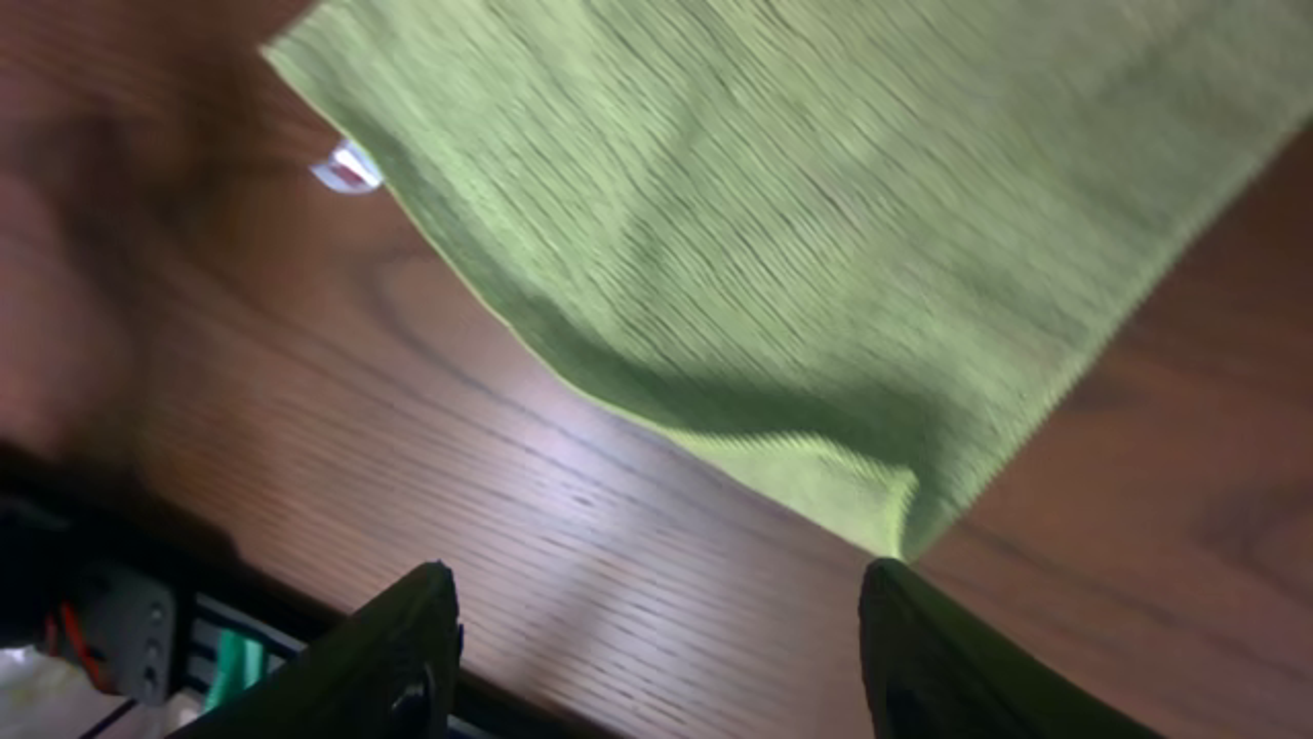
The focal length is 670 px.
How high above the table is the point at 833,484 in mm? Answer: 45
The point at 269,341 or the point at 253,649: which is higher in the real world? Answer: point at 253,649
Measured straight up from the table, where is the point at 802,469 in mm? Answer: 40
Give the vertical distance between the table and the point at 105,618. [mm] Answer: 34
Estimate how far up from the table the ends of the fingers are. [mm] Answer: 159
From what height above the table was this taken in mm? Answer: 244
